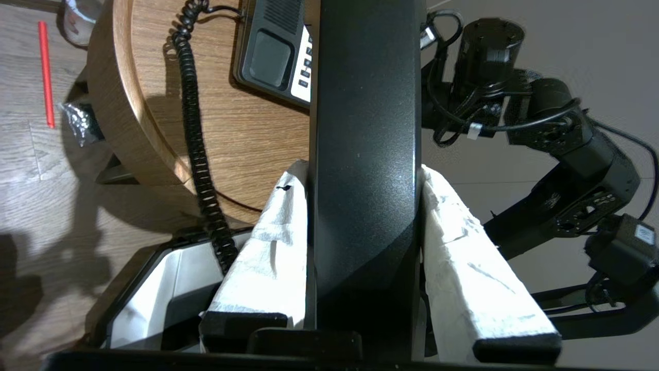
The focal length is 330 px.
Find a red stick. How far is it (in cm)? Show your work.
Position in the image: (46, 71)
Edge pixels: (42, 21), (50, 127)
Apparent span = √((50 - 42)² + (127 - 21)²) = 106 px
Physical span ≈ 24.2 cm
Depth = focal length × physical span / apparent span = 330 × 24.2 / 106 = 75.3 cm
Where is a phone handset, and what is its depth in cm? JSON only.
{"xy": [365, 154], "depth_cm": 11.9}
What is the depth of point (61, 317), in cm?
76.3
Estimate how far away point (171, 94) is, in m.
0.346
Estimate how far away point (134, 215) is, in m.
0.868
